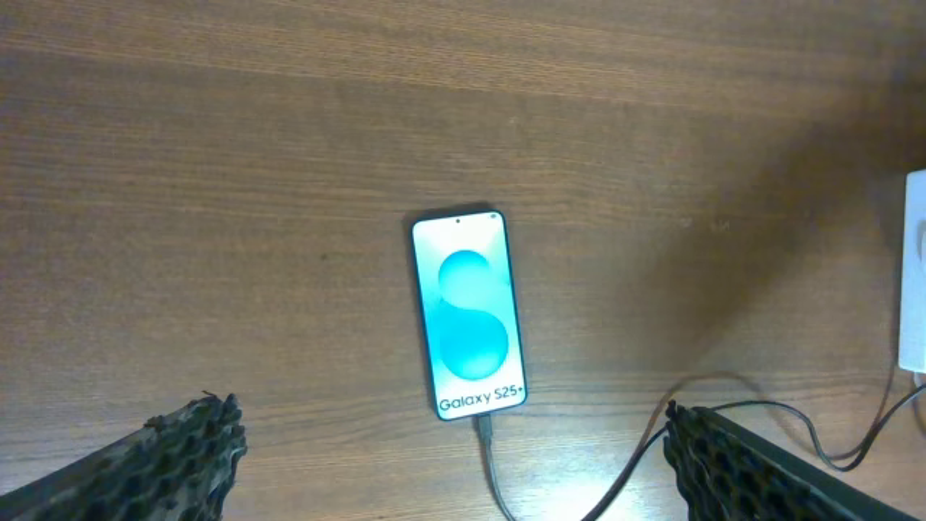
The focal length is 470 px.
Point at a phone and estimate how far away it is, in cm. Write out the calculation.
Location: (457, 240)
Edge pixels: (456, 214), (483, 412)
Apparent size = √((483 − 456)² + (412 − 214)²) = 200 px
Physical size ≈ 15.7 cm
Distance = focal length × physical size ÷ apparent size = 470 × 15.7 ÷ 200 = 36.9 cm
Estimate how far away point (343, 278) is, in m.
0.353
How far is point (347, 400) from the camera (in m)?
0.355
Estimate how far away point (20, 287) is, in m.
0.305
